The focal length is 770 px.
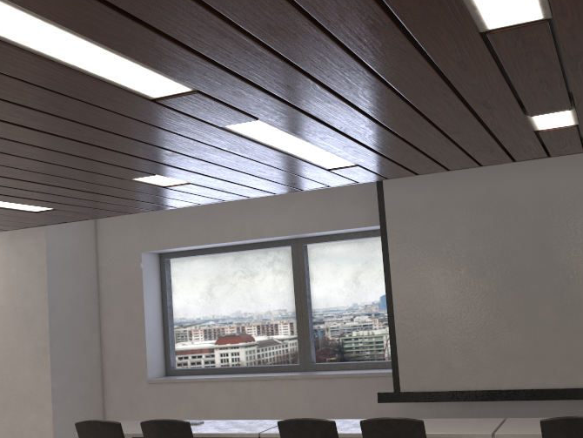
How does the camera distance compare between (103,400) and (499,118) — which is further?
(103,400)

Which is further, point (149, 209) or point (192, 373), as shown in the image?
point (192, 373)

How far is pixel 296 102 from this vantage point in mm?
3313

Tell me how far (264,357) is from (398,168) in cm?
391

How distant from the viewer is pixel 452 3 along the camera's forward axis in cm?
234

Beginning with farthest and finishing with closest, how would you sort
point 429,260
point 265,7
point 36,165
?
point 429,260 → point 36,165 → point 265,7

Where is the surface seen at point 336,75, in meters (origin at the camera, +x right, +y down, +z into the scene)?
(0.17, -0.55, 2.97)

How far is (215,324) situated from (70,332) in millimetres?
1590

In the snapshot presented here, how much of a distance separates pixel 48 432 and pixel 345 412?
10.1ft

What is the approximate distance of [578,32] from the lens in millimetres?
2690

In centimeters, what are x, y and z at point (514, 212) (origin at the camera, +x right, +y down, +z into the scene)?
(187, -5, 650)

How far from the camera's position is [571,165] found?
6359 mm

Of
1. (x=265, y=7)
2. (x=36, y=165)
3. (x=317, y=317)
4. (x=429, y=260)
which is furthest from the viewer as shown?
(x=317, y=317)

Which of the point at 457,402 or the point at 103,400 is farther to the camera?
the point at 103,400

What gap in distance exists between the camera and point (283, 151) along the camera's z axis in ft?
14.4

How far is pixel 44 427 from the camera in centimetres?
792

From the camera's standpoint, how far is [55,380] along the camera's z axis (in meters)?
7.99

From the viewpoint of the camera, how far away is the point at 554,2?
2.39 m

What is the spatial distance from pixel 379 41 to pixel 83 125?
1486mm

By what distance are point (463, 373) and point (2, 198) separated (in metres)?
3.96

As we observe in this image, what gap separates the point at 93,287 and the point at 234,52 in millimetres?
6614

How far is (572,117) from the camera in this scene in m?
4.04

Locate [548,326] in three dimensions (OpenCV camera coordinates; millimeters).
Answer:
(2093, 880, 6324)
